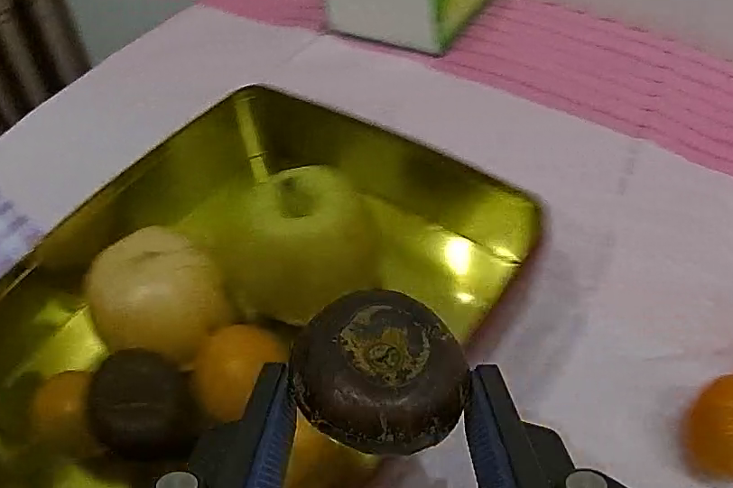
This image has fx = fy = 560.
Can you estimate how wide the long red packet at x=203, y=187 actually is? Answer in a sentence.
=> I can't find the long red packet in this picture.
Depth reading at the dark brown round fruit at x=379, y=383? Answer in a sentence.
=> It's 4.2 inches away.
